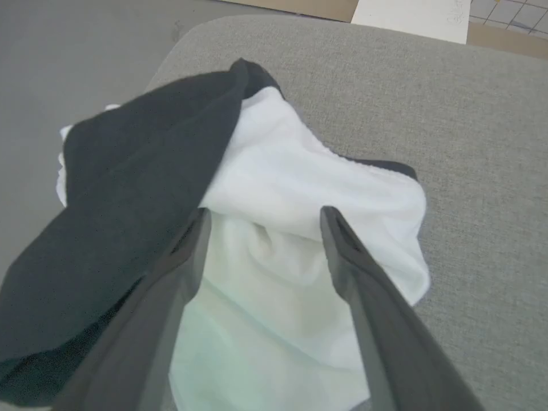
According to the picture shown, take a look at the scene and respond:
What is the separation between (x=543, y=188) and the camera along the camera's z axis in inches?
6.96

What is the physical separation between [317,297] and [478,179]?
5.46 inches

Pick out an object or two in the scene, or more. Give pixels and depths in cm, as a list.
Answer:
- white box (411, 17): 54.8 cm

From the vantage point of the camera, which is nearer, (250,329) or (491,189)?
(250,329)

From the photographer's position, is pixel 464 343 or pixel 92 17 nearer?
pixel 464 343

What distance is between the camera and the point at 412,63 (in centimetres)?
23.0

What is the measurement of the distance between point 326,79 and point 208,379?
22.3 cm

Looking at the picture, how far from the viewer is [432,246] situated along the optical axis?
0.168 meters

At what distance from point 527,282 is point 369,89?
161mm

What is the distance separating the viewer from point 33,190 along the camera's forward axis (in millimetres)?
627

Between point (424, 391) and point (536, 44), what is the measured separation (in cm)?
87.2

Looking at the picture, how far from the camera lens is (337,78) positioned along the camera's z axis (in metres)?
0.229

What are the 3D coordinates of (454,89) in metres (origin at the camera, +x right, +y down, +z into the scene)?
(0.137, -0.089, 0.214)

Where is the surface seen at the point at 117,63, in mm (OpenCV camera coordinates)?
(-457, -418, 765)

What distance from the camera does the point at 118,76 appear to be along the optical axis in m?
0.745

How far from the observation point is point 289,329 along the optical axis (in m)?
0.120

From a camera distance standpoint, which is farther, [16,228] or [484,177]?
[16,228]

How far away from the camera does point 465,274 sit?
16.1 centimetres
